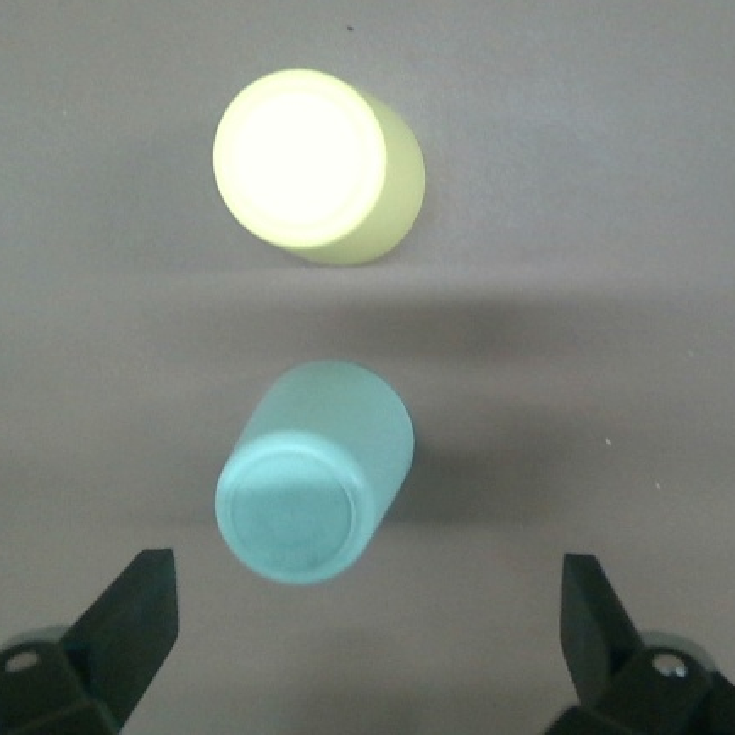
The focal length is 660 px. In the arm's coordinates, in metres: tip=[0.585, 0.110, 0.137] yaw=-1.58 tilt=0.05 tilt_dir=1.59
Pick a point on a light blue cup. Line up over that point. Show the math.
Light blue cup: at (319, 464)
Spot straight below the gripper: (403, 443)
Error right in the picture ≈ -0.025 m
Error up in the picture ≈ 0.009 m (measured in the arm's xy plane; from this camera angle, the point appears below the landing spot)
Picture right, in the arm's axes = (cos(yaw), sin(yaw)) = (cos(-1.58), sin(-1.58)) = (-0.009, -1.000)
Picture up, in the arm's axes = (-sin(yaw), cos(yaw)) = (1.000, -0.009)
Move = error right * picture right + error up * picture up = -0.025 * (-0.009, -1.000) + 0.009 * (1.000, -0.009) = (0.009, 0.025) m
New position = tip + move = (0.585, 0.110) + (0.009, 0.025) = (0.594, 0.135) m
Distance to move = sqrt(0.009^2 + 0.025^2) = 0.027 m
Lined up before the move (within 0.02 m)? 0.027 >= 0.02, so no
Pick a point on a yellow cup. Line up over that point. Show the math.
Yellow cup: at (319, 163)
Spot straight below the gripper: (403, 443)
Error right in the picture ≈ -0.021 m
Error up in the picture ≈ 0.108 m
Picture right, in the arm's axes = (cos(yaw), sin(yaw)) = (cos(-1.58), sin(-1.58)) = (-0.009, -1.000)
Picture up, in the arm's axes = (-sin(yaw), cos(yaw)) = (1.000, -0.009)
Move = error right * picture right + error up * picture up = -0.021 * (-0.009, -1.000) + 0.108 * (1.000, -0.009) = (0.108, 0.020) m
New position = tip + move = (0.585, 0.110) + (0.108, 0.020) = (0.693, 0.130) m
Distance to move = sqrt(0.108^2 + 0.020^2) = 0.110 m
Lined up before the move (within 0.02 m)? 0.110 >= 0.02, so no
